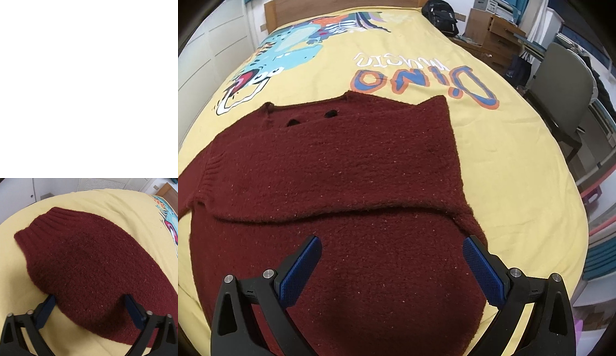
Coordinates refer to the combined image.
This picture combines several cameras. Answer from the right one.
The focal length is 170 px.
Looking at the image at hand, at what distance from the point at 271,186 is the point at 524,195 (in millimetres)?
374

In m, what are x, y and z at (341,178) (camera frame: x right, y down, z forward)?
(-0.062, -0.010, 0.192)

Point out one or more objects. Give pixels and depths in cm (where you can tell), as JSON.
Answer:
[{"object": "grey chair", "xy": [567, 82]}, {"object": "dark red knitted sweater", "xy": [346, 169], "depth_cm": 19.6}, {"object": "yellow bedspread", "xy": [506, 153], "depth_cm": 24.6}, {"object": "black bag", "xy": [440, 13]}]

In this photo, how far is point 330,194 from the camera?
18.1cm

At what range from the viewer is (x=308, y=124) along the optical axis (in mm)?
219

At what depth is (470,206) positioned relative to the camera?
20.0 cm

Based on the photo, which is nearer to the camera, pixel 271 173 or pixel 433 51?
pixel 271 173

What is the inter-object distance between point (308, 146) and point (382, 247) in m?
0.16

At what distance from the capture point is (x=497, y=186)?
21.6 centimetres

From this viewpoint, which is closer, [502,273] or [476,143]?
[502,273]

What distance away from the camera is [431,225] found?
0.18 metres

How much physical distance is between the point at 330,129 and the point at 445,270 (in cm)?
22.9

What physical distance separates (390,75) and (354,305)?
0.41 m

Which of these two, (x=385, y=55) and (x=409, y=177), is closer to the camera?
(x=409, y=177)

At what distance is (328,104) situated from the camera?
9.96 inches

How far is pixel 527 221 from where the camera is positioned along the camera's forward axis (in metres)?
0.20

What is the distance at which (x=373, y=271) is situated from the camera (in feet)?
0.51

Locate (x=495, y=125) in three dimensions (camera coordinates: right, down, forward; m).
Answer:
(0.200, -0.121, 0.275)
